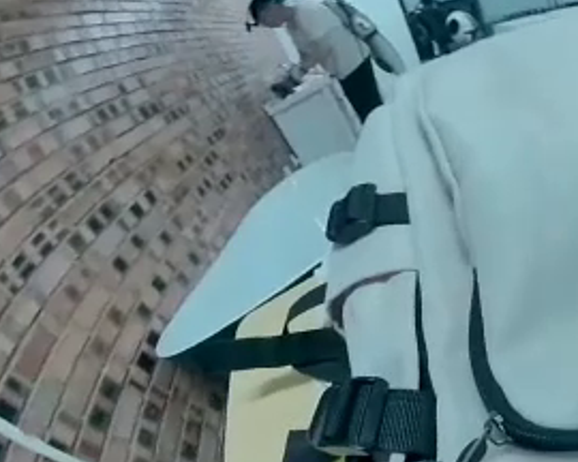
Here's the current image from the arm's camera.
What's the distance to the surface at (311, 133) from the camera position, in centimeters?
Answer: 267.3 cm
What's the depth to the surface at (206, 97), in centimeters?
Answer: 183.8 cm
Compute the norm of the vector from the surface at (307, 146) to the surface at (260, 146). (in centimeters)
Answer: 61.0 cm
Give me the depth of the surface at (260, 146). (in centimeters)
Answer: 220.5 cm
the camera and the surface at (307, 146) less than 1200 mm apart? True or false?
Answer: False
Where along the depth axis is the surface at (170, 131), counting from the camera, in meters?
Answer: 1.434 m
